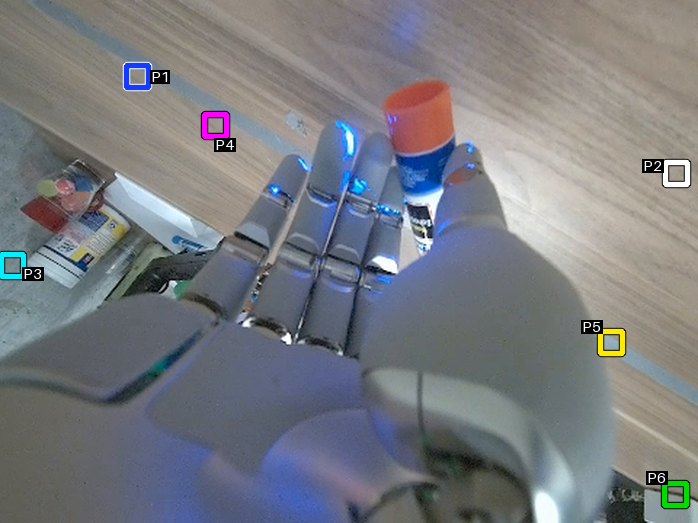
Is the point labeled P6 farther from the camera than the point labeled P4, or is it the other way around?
The point labeled P6 is more distant.

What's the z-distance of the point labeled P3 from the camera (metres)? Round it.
Roughly 0.88m from the viewpoint.

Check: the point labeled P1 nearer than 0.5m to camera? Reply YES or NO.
YES

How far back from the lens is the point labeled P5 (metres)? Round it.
The camera is 0.26m from the point labeled P5.

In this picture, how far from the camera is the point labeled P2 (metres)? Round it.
Estimated at 0.15m.

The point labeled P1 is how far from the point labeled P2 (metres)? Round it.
About 0.41m, straight-line.

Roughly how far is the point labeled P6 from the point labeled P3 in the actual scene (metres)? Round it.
It's about 1.43m.

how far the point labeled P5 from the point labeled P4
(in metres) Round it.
roughly 0.40m

